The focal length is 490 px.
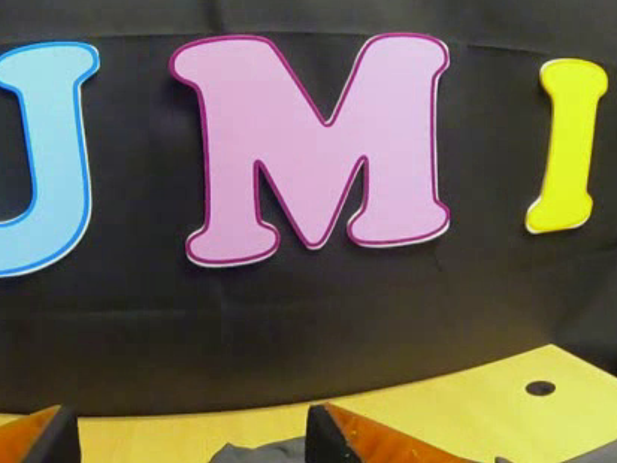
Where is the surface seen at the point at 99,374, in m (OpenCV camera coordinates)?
(-0.289, 0.241, 0.614)

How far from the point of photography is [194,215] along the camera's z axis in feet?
1.873

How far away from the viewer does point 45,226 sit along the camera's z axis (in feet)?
1.667

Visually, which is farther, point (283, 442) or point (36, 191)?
point (283, 442)

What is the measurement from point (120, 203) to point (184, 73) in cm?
19.3

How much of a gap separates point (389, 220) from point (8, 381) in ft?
2.006

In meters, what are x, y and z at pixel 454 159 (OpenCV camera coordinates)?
(0.208, -0.109, 0.641)

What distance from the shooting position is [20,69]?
1.474 feet

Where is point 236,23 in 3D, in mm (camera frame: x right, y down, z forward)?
(-74, -277, 508)

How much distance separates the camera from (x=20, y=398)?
1.949 ft

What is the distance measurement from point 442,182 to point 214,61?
35.5 cm

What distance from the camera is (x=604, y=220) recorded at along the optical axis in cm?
78.2

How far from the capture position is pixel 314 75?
54.9 cm

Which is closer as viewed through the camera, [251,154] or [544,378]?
[251,154]

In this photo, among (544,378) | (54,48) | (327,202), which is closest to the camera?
(54,48)

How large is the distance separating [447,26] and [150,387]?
0.716m

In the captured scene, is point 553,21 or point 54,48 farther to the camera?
point 553,21

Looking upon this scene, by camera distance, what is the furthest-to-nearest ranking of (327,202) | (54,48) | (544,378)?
(544,378)
(327,202)
(54,48)

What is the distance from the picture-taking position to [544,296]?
79.4 cm

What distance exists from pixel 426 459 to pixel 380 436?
0.020m

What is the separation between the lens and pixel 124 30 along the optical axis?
47.5cm

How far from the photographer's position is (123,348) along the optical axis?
0.610 meters

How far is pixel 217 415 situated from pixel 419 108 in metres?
0.600
